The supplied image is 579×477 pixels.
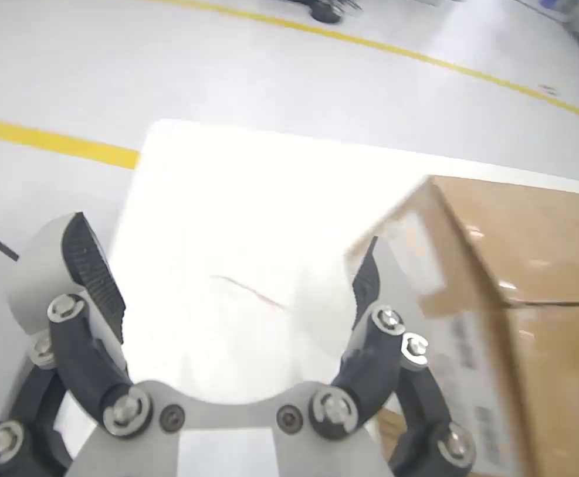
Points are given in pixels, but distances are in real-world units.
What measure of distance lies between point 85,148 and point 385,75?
1838mm

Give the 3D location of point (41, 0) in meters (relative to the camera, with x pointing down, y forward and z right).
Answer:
(-1.749, 1.555, -1.782)

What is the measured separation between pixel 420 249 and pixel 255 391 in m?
0.210

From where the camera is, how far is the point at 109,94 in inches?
49.42

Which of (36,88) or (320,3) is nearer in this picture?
(36,88)

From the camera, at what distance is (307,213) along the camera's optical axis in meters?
0.415

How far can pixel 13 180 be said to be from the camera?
89.0 cm

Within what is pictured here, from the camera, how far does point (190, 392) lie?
26.6cm

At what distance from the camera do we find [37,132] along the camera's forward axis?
3.362ft

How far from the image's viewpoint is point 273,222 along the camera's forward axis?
392mm

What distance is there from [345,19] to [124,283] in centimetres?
274.0

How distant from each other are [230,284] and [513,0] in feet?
17.729

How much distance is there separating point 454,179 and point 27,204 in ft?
4.137

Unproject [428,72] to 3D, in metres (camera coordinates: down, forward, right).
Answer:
(-1.142, 2.011, 0.959)

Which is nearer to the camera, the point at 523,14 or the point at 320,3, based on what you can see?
the point at 320,3

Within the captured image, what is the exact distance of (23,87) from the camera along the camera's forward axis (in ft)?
3.718

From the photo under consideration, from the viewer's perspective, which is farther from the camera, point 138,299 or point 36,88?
point 36,88

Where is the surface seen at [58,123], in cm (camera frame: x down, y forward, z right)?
(-53.1, 108.5, -105.4)

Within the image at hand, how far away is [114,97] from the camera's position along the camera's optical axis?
1.251 meters

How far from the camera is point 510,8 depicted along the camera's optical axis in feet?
11.053

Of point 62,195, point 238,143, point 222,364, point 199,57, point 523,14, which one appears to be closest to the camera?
point 222,364

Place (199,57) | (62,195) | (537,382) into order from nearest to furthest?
(537,382)
(62,195)
(199,57)

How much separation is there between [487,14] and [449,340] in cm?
417.4
